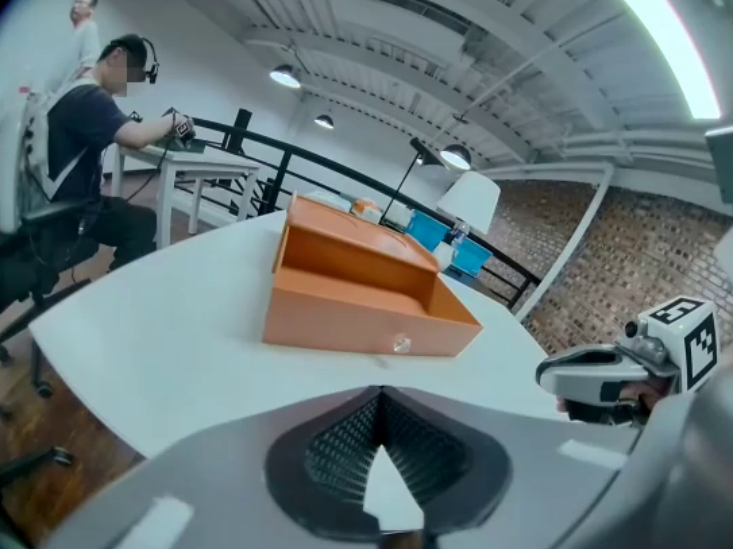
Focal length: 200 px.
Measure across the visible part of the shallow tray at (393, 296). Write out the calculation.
Physical size: about 25.2 cm
Edges: (274, 268), (457, 297)
Apparent size = sqrt((457 - 274)^2 + (297 - 268)^2) = 185 px
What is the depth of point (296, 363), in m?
0.148
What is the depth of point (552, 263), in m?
2.154
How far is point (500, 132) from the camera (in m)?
2.695
